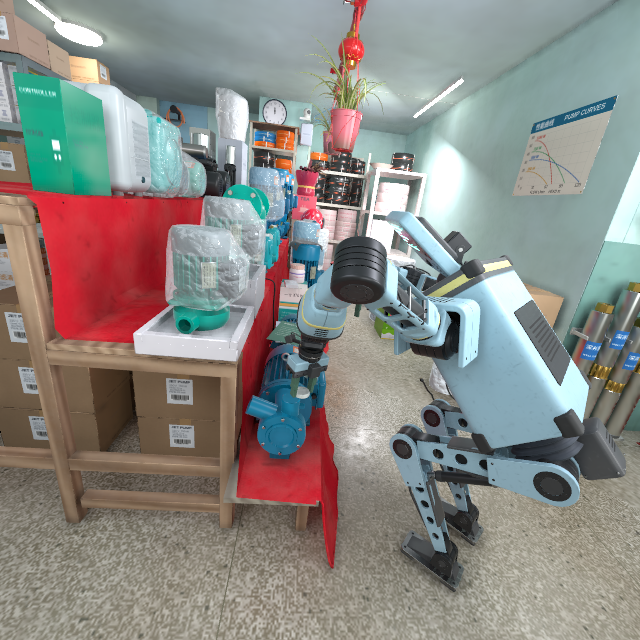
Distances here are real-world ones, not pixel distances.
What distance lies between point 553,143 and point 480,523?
2.170 metres

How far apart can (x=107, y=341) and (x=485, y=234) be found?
2.698 meters

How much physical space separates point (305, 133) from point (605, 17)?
9.637ft

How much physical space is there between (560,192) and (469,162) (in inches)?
51.29

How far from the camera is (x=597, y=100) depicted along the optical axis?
5.556 feet

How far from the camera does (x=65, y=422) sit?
3.190ft

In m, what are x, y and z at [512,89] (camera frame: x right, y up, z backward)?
(1.459, 1.748, -2.426)

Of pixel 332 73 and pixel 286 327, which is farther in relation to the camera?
pixel 332 73

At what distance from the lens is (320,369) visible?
0.874 meters

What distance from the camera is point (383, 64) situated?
2.657 meters

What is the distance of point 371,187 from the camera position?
517.8 cm

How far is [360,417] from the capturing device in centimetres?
182.2

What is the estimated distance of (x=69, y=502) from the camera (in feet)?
3.467

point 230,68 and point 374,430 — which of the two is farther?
point 230,68

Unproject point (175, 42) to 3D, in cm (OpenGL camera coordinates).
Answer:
(-122.7, 235.6, -271.7)

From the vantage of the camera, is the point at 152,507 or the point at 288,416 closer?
the point at 288,416

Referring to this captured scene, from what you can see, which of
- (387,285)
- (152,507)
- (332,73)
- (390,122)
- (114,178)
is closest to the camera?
(387,285)

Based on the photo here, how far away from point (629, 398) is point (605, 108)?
155.5 centimetres

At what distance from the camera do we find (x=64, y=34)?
104.53 inches

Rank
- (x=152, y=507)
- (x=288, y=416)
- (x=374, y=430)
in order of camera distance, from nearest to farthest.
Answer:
1. (x=288, y=416)
2. (x=152, y=507)
3. (x=374, y=430)

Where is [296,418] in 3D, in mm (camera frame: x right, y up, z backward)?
(-73, -308, -1000)

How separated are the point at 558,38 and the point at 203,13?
2.342 meters

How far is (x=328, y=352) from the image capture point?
257.6 cm
